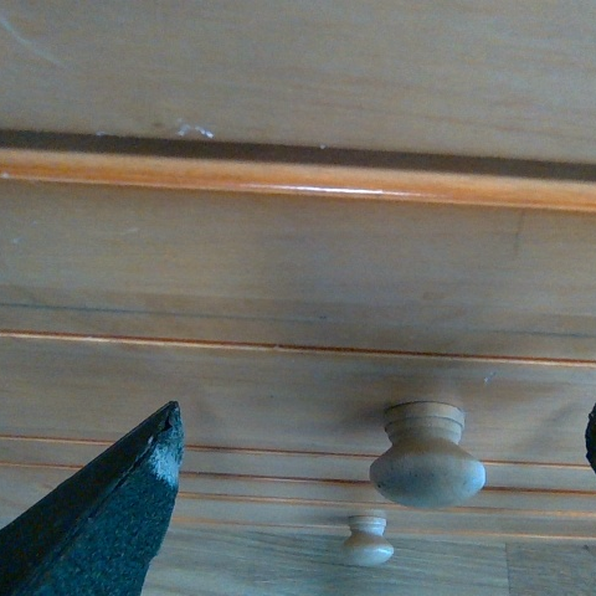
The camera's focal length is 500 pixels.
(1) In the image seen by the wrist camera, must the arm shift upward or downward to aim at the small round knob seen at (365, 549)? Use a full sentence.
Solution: To aim directly at the small round knob seen at (365, 549), the end effector must shift, in its own camera frame, down.
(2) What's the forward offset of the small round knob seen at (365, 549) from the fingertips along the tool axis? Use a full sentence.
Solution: The fingertips would come level with the small round knob seen at (365, 549) after a forward move of 6.9 centimeters.
